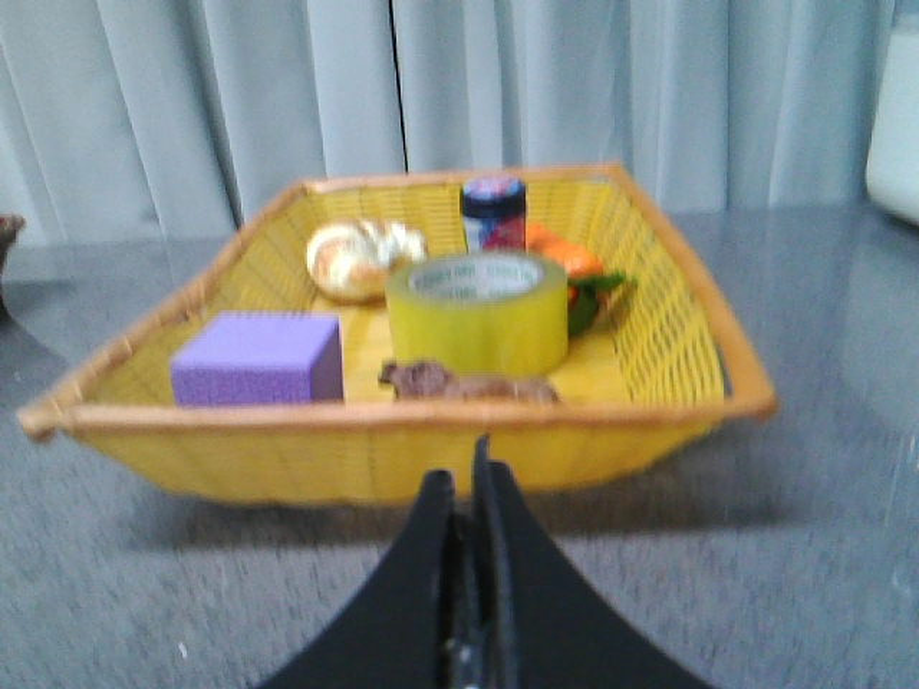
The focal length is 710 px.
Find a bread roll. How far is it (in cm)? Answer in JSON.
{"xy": [352, 254], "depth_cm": 51.6}
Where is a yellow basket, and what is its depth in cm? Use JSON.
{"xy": [642, 386], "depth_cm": 36.6}
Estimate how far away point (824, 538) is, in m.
0.28
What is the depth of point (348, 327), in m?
0.50
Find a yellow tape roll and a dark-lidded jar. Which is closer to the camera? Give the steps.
Yellow tape roll: at (486, 312), depth ≈ 37.9 cm
Dark-lidded jar: at (493, 204), depth ≈ 49.0 cm
Comparison: 37.9 < 49.0
Closer to the camera: yellow tape roll
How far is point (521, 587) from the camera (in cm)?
7.8
